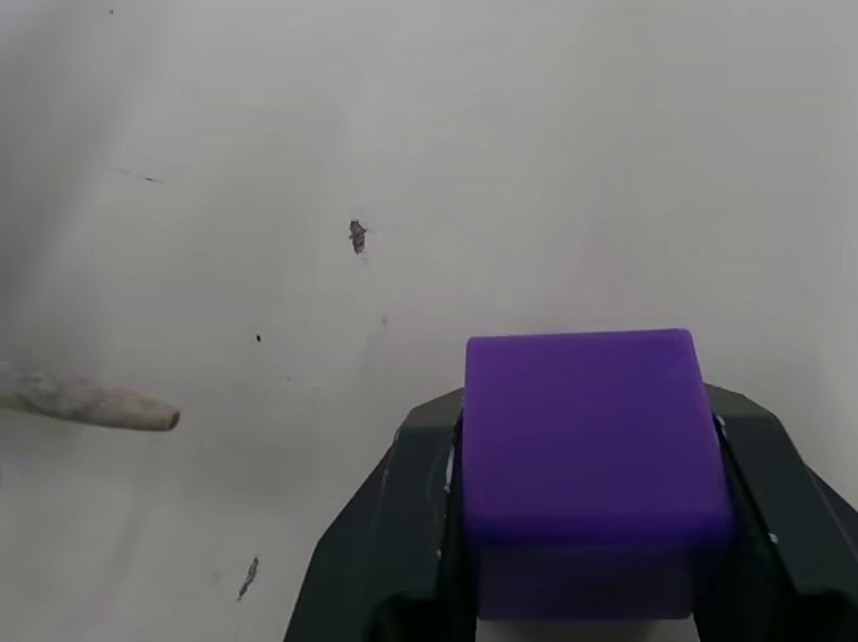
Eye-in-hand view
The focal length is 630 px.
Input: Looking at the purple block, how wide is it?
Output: 1.1in
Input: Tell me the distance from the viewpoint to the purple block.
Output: 2.7in
